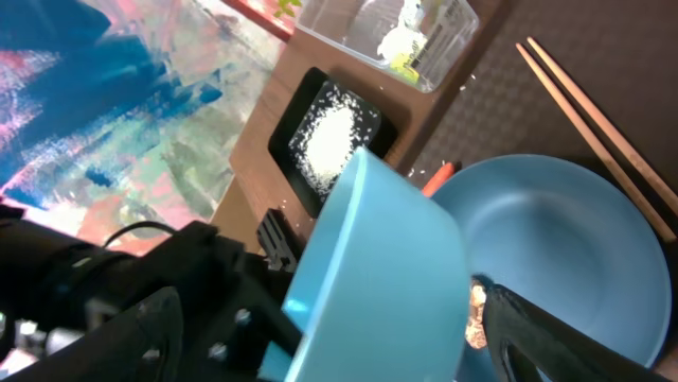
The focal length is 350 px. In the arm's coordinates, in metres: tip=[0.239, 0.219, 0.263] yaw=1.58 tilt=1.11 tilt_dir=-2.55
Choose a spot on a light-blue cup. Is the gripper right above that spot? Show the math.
Light-blue cup: pixel (375, 306)
Going straight down, the gripper lands at: (335, 315)
Offset right in the picture ≈ 0.008 m
Offset up in the picture ≈ 0.002 m
Picture right, in the arm's axes = (cos(yaw), sin(yaw)) = (cos(1.58), sin(1.58)) = (-0.009, 1.000)
Picture up, in the arm's axes = (-sin(yaw), cos(yaw)) = (-1.000, -0.009)
Move = offset right × picture right + offset up × picture up = 0.008 × (-0.009, 1.000) + 0.002 × (-1.000, -0.009) = (-0.002, 0.008) m
Target = tip + move = (0.239, 0.219) + (-0.002, 0.008) = (0.237, 0.227) m
Distance to move = √((-0.002)² + 0.008²) = 0.008 m
Lined up (within 0.02 m)? 0.008 < 0.02, so yes
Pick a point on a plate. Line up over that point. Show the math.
Plate: pixel (558, 235)
Going straight down, the gripper lands at: (335, 315)
Offset right in the picture ≈ -0.010 m, after correcting for the viewing angle (in raw pixels, the point is right of the landing spot)
Offset up in the picture ≈ 0.079 m
Picture right, in the arm's axes = (cos(yaw), sin(yaw)) = (cos(1.58), sin(1.58)) = (-0.009, 1.000)
Picture up, in the arm's axes = (-sin(yaw), cos(yaw)) = (-1.000, -0.009)
Move = offset right × picture right + offset up × picture up = -0.010 × (-0.009, 1.000) + 0.079 × (-1.000, -0.009) = (-0.079, -0.011) m
Target = tip + move = (0.239, 0.219) + (-0.079, -0.011) = (0.160, 0.208) m
Distance to move = √((-0.079)² + (-0.011)²) = 0.080 m
Lined up already (within 0.02 m)? 0.080 ≥ 0.02, so no
